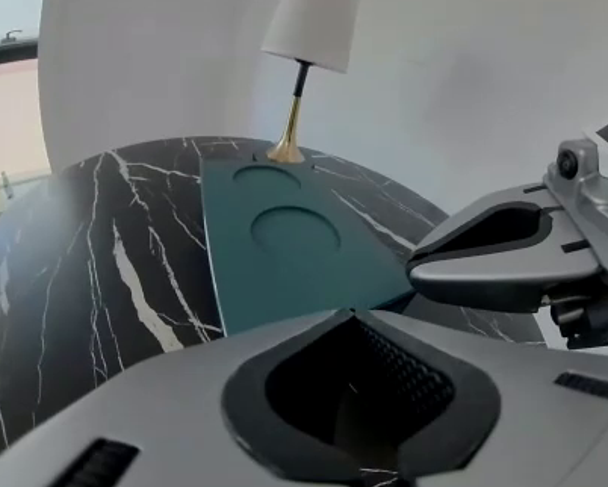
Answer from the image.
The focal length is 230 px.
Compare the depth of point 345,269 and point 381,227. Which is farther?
Point 381,227.
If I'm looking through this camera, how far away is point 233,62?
Approximately 1.049 meters.
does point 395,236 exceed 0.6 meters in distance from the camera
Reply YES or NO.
NO.
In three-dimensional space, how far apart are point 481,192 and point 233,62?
Approximately 1.387 meters.
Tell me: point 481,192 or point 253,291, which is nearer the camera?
Point 253,291.
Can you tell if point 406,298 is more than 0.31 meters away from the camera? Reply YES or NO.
NO.
